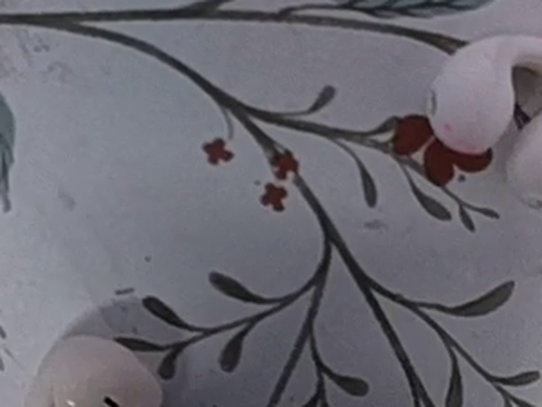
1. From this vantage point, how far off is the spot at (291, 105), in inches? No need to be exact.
About 3in.
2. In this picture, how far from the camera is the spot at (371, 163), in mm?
The depth is 89mm.
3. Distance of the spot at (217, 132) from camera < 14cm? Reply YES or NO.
YES
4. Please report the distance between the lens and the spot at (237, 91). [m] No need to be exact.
It's about 0.09m away.
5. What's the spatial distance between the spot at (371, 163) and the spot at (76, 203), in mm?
Close to 44mm.
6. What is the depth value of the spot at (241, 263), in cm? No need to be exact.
The spot at (241, 263) sits about 9cm away.
